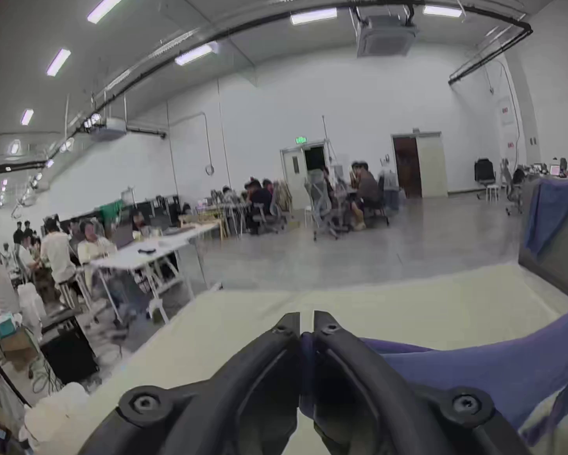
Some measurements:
(1) Is point 144,128 or is point 322,232 the farther one from the camera?
Solution: Point 144,128
(2) Is point 131,94 or is point 446,112 the farther one from the camera?
Solution: Point 131,94
(3) Is point 320,270 or is point 209,163 the farther one from the camera?
Solution: Point 209,163
(4) Quick one: depth of point 305,132?
Solution: 21.5 feet
(5) Between point 144,128 and point 209,163, how far is it?
Solution: 9.8 feet
(6) How far does point 446,112 sit from point 131,94?
Solution: 35.6 feet
